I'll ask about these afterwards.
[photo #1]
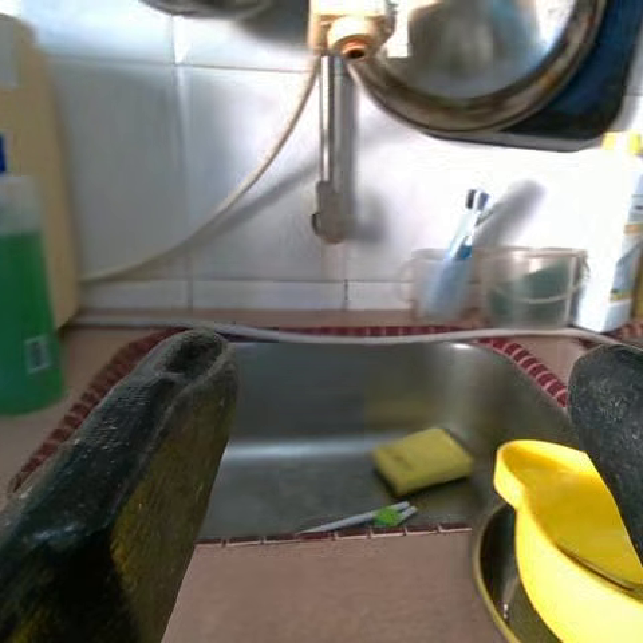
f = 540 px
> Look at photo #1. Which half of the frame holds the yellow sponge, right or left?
right
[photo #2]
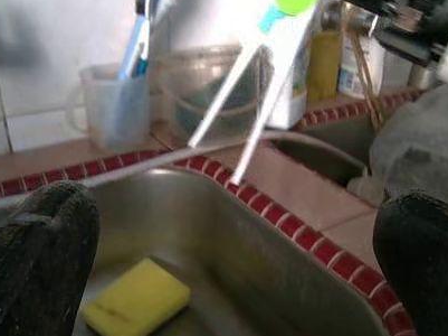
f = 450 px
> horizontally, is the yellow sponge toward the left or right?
left
